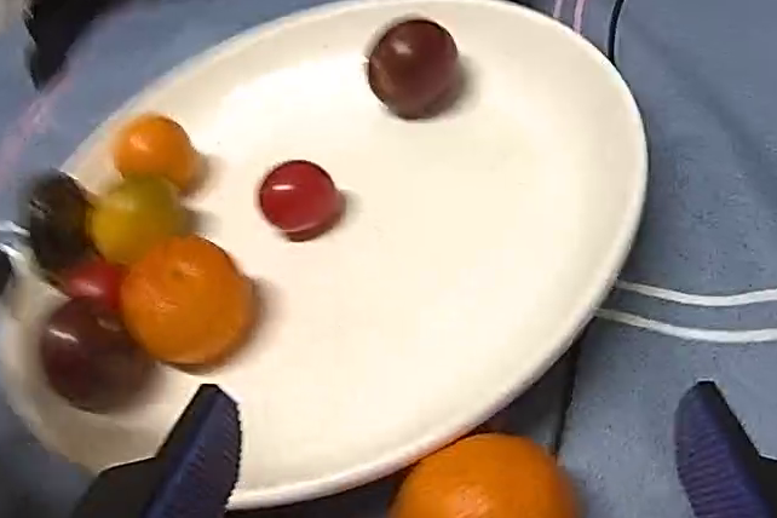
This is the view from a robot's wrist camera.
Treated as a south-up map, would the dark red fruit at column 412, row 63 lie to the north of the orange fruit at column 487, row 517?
no
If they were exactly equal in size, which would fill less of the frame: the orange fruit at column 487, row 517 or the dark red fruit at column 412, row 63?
the dark red fruit
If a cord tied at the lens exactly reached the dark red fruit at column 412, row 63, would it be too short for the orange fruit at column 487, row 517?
no
